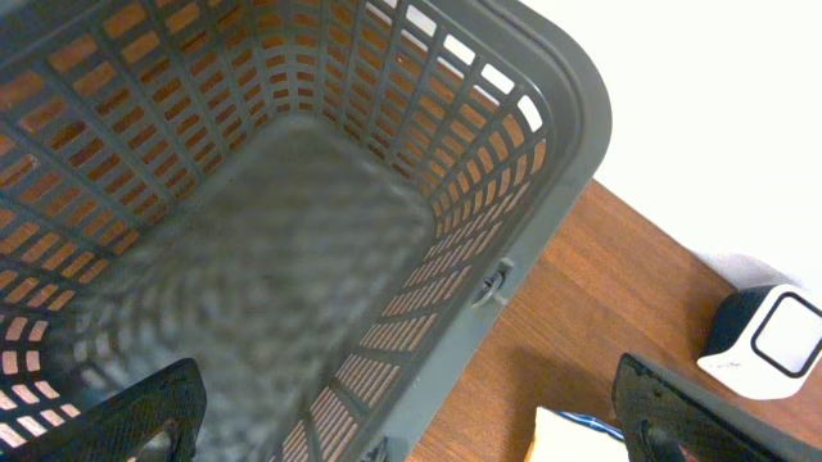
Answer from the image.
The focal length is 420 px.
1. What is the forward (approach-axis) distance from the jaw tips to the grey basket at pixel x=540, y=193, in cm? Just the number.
15.7
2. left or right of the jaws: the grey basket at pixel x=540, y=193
right
